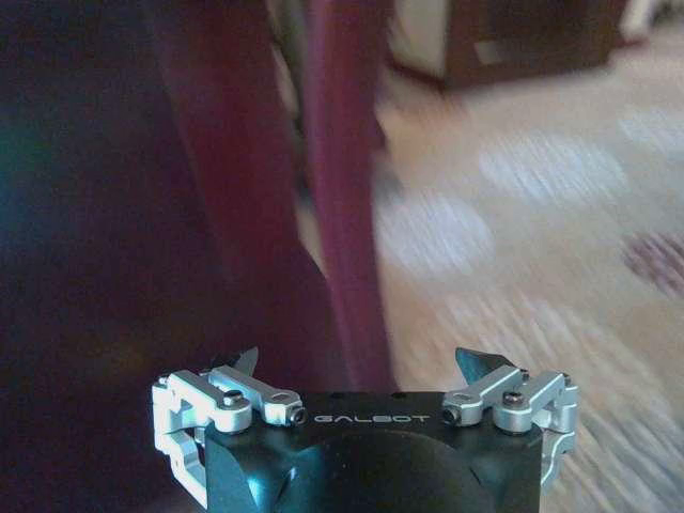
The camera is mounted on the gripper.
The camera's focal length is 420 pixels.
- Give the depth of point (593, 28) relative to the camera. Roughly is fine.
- Seen from the camera, point (593, 28) lies at a depth of 5 feet.
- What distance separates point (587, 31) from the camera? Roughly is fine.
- The distance between the lens and point (587, 31) is 5 feet.
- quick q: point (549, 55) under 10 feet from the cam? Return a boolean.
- true
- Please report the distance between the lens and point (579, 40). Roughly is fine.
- The distance between the lens and point (579, 40) is 5 feet.
